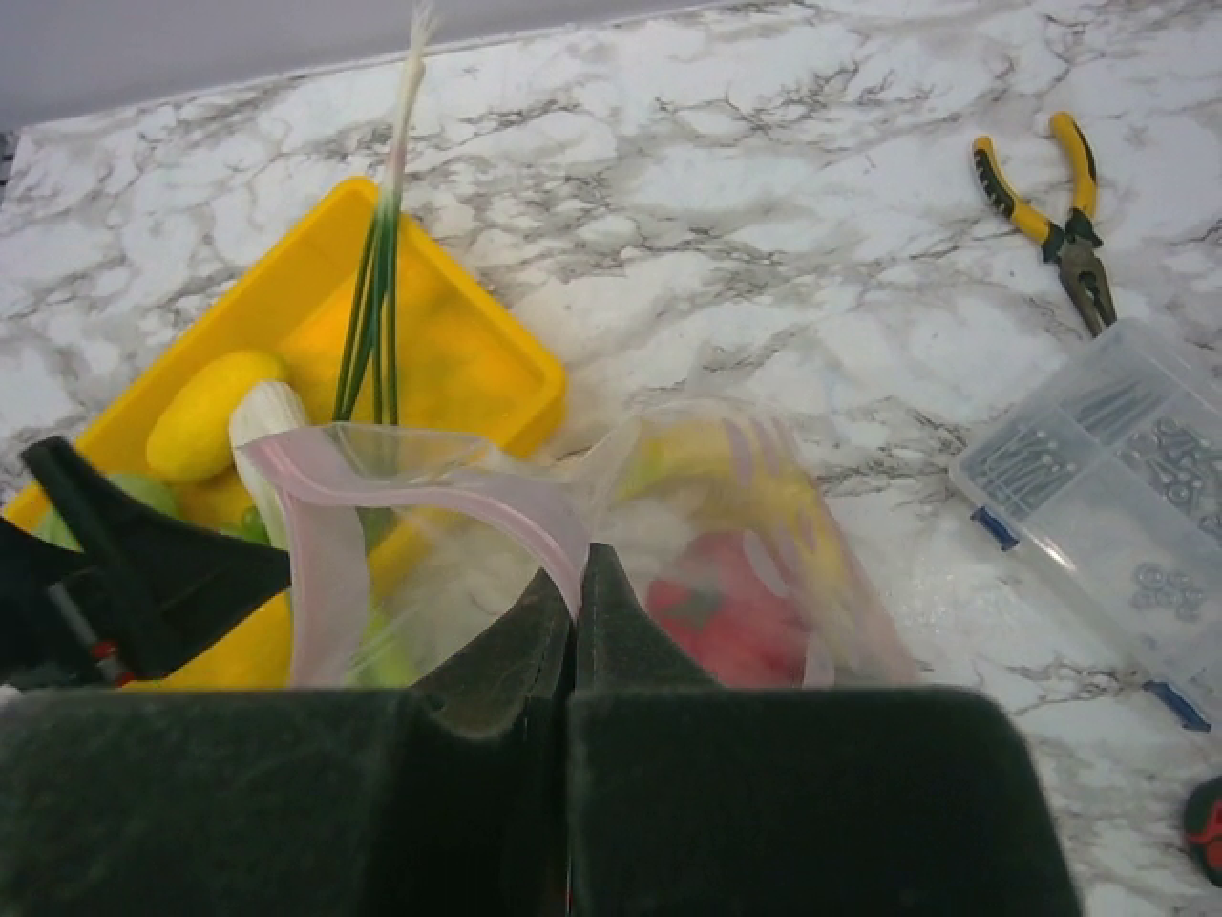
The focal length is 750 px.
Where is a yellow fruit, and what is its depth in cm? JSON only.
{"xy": [188, 449], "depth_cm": 52.0}
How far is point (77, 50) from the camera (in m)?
0.663
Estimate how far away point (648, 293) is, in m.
0.530
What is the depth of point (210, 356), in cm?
54.7
